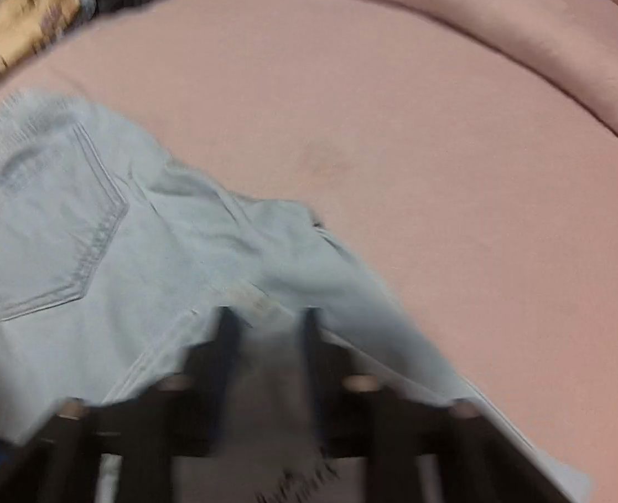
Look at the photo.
Which lies at the greater depth: pixel column 53, row 451 or pixel column 121, row 301? -> pixel column 121, row 301
I'm wondering how far pixel column 560, row 287 is from pixel column 53, row 451. (in cm) Just the number. -> 22.6
Distance of pixel column 526, row 268 from the lens (cm)? Just the number. -> 16.0
